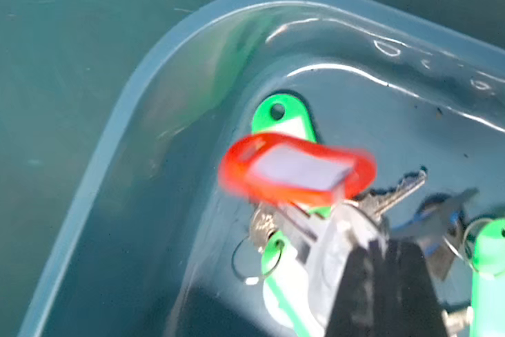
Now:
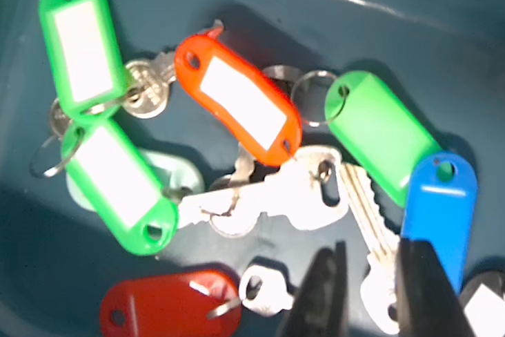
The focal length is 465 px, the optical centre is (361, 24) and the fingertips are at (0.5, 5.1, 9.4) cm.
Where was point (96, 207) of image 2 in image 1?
[293, 324]
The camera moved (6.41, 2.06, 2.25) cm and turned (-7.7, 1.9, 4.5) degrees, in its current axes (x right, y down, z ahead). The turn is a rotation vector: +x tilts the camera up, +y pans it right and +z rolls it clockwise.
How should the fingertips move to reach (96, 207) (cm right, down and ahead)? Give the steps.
Same point in image 1: (293, 324)
Lens distortion: small
Without the rotation = (293, 324) rotated by (7.7, -1.9, -4.5) degrees = (303, 248)
Disparity in x = 303 - 96 = 207 px
Pixels from centre = 303 - 361 = -58 px
Depth = (focal length * move right - pixels from centre * move ahead) / disparity = (465 * 6.41 - (-58) * 2.25) / 207 = (2980.65 - (-130.5)) / 207 = 3111.15 / 207 = 15.0 cm
Right of the camera ~ -8.6 cm
Down from the camera ~ 5.5 cm
Offset = (right, down, depth) - fingertips = (-8.6, 5.5, 15.0) - (0.5, 5.1, 9.4) = (-9.1, 0.4, 5.6) cm
Between the fingers? no
